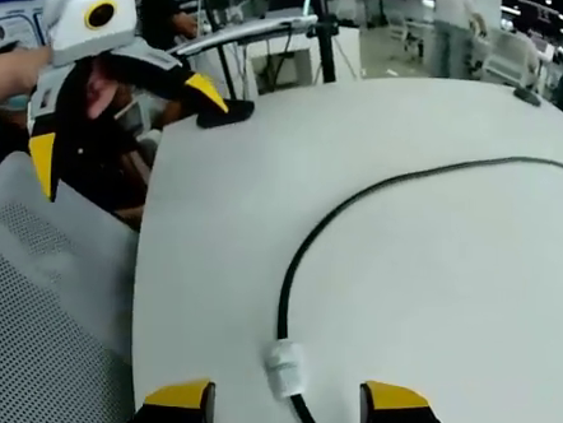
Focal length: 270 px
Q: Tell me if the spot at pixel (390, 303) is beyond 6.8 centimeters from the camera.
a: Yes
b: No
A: a
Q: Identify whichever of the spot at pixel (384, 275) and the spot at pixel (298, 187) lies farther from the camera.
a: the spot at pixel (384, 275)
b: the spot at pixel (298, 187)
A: b
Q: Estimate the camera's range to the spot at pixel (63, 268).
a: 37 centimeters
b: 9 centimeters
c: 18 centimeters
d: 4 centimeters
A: c
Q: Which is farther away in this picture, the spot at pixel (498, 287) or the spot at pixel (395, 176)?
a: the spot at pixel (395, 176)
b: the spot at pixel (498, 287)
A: a
